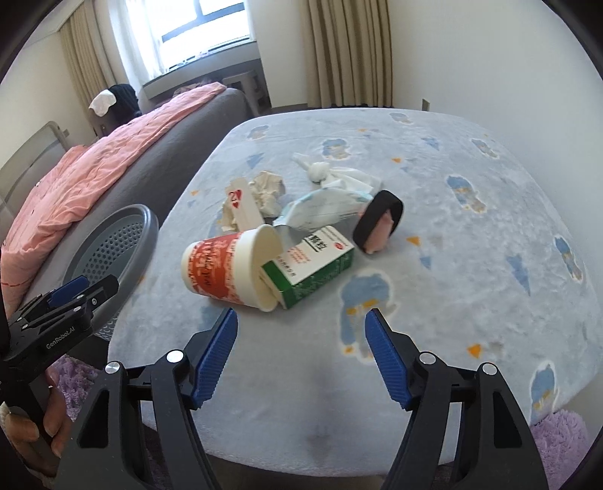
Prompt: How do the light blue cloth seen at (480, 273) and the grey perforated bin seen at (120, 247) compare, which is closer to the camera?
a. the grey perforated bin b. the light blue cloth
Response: b. the light blue cloth

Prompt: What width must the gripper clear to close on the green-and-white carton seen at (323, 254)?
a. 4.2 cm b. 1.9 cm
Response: a. 4.2 cm

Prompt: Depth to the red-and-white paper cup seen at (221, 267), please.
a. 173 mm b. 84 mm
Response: a. 173 mm

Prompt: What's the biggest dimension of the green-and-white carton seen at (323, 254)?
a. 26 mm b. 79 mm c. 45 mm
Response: b. 79 mm

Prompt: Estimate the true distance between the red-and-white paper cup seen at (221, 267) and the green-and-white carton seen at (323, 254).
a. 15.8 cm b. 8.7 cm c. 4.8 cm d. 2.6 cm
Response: b. 8.7 cm

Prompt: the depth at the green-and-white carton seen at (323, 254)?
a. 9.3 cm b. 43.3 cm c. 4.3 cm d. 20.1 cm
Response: d. 20.1 cm

